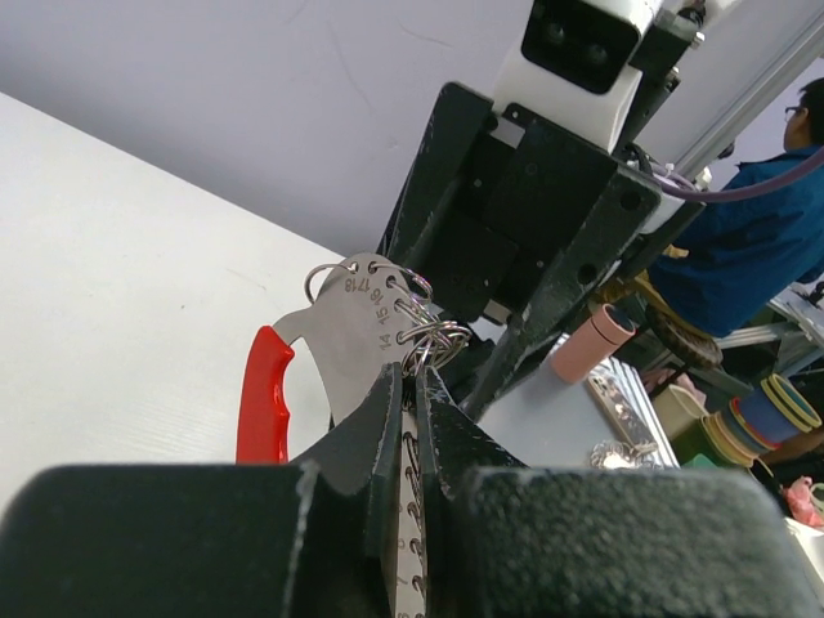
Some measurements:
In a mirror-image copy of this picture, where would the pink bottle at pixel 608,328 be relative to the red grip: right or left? left
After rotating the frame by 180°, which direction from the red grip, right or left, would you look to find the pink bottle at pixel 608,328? left
